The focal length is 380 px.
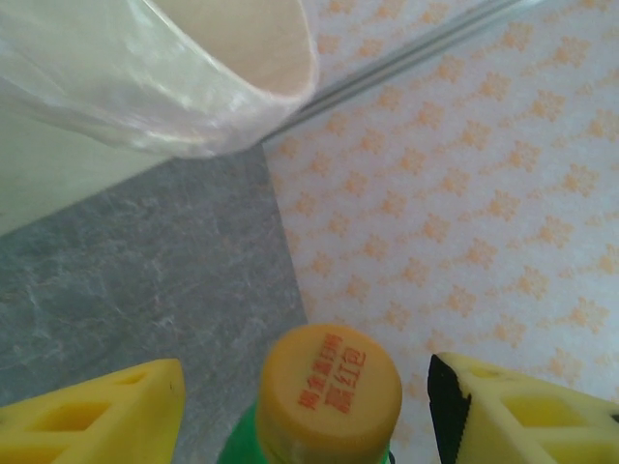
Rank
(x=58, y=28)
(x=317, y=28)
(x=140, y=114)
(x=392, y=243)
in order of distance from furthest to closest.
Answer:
(x=392, y=243)
(x=317, y=28)
(x=140, y=114)
(x=58, y=28)

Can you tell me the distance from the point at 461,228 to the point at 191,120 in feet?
2.124

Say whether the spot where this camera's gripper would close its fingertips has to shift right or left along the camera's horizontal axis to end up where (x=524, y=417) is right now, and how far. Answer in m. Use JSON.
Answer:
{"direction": "right", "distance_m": 0.040}

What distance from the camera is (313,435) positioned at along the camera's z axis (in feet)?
0.230

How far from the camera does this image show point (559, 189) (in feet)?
2.098

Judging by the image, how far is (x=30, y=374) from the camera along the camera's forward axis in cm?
31.5

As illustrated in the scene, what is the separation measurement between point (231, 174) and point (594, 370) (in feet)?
2.255

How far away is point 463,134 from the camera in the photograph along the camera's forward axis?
2.340 feet

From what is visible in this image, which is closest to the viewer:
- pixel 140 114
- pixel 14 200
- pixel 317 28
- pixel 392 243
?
pixel 140 114

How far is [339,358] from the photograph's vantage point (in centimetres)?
8.3

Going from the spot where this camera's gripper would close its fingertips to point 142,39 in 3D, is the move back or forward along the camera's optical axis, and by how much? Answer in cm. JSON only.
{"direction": "forward", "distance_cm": 2.5}

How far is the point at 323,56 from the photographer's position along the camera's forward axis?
2.347 feet

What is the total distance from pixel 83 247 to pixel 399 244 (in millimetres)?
555

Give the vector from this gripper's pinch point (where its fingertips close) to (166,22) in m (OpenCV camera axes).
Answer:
(-0.045, -0.101, 0.025)

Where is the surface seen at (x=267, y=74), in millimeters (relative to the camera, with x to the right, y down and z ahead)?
(-27, -115, 275)

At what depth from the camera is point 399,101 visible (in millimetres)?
772

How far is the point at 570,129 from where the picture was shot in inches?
25.12

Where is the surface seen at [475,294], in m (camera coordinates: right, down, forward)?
(0.310, 0.112, 0.689)

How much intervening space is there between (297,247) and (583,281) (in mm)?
533

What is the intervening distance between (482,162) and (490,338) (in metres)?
0.319

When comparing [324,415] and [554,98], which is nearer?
[324,415]

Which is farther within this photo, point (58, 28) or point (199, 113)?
point (199, 113)

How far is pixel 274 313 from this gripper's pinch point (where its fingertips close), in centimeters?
58.2

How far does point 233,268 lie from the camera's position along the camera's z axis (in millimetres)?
606

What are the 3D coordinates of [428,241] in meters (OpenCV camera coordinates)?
(0.239, 0.016, 0.731)

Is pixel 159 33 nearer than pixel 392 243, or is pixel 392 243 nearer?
pixel 159 33

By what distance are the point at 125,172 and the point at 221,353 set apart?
35.3 centimetres
